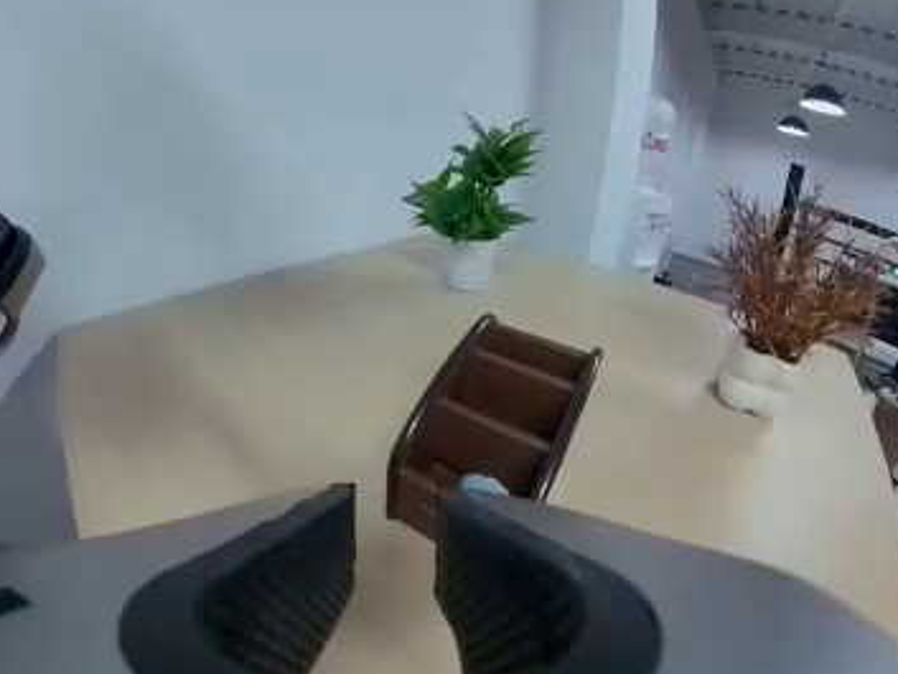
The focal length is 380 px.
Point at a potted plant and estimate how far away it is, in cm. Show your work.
Pixel: (461, 207)
Edges: (447, 238), (528, 124)
Span in pixels = √((528 - 447)² + (238 - 124)²) = 140 px
True span ≈ 21.8 cm
Depth = focal length · true span / span in pixels = 380 · 21.8 / 140 = 59.2 cm
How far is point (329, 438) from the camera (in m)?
0.331
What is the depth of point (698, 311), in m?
0.573
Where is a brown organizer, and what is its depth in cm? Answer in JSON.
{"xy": [535, 398], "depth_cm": 24.9}
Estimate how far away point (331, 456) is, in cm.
31.3
